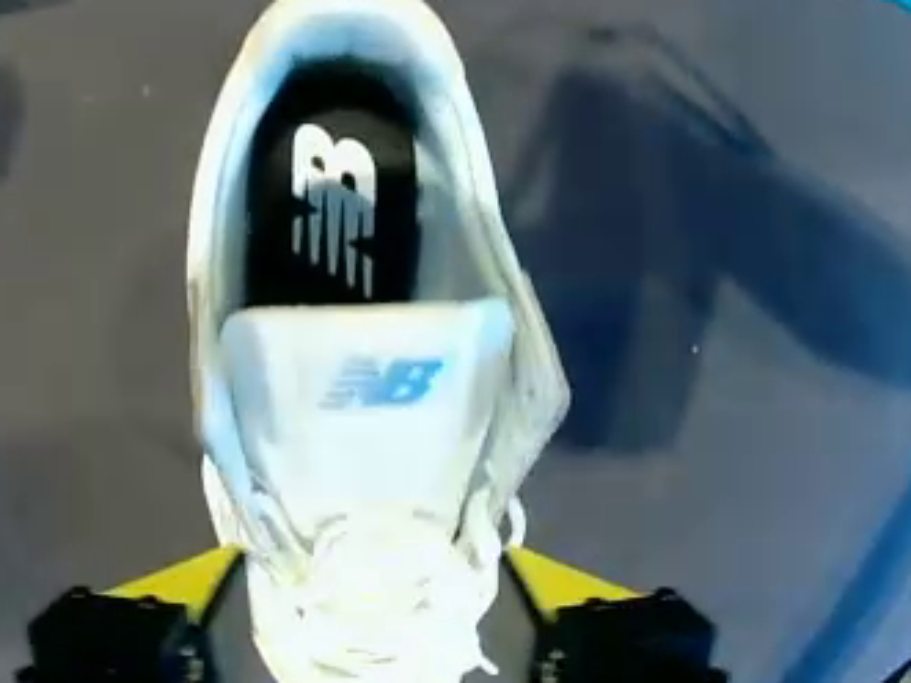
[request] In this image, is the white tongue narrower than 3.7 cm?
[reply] No.
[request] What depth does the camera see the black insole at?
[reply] 19.0 cm.
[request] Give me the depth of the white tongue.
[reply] 12.6 cm.
